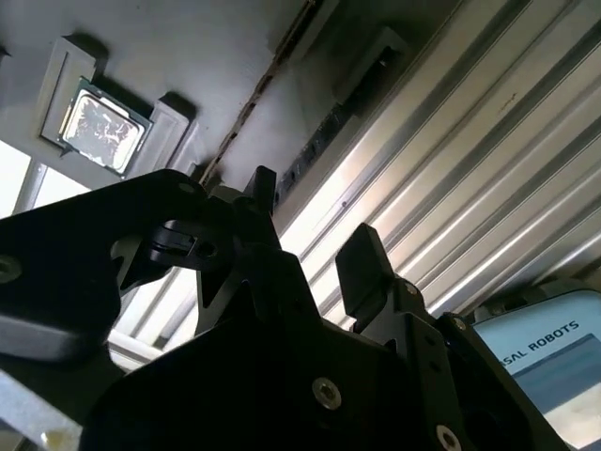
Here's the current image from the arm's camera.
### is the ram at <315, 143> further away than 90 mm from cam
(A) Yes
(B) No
(A)

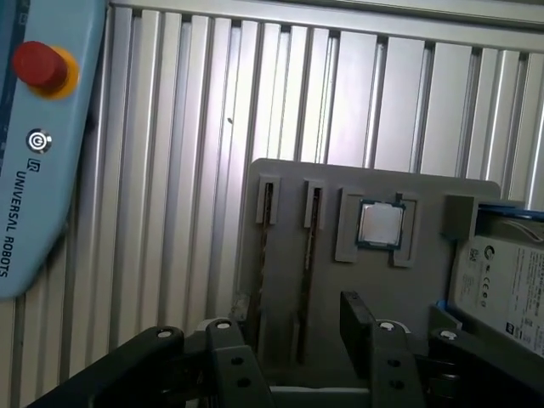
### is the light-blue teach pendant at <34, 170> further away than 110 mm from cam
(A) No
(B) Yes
(B)

